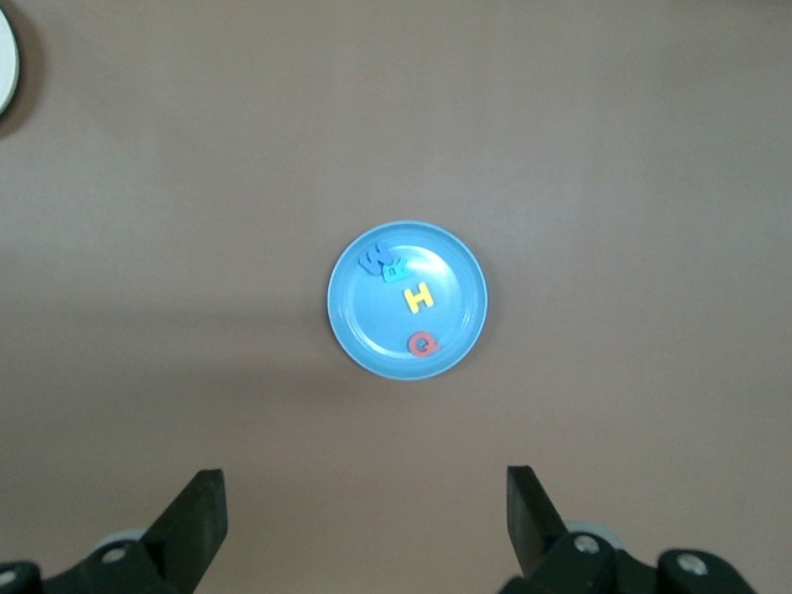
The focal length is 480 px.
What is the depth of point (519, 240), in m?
0.608
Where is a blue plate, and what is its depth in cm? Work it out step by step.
Location: (408, 287)
Edge pixels: (328, 300), (486, 300)
Size in pixels = 486 - 328 = 158 px
Real size ≈ 19.7 cm
Distance from the camera = focal length · real size / size in pixels = 480 · 19.7 / 158 = 59.8 cm
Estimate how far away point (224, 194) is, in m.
0.608
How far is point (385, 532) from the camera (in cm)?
64.4
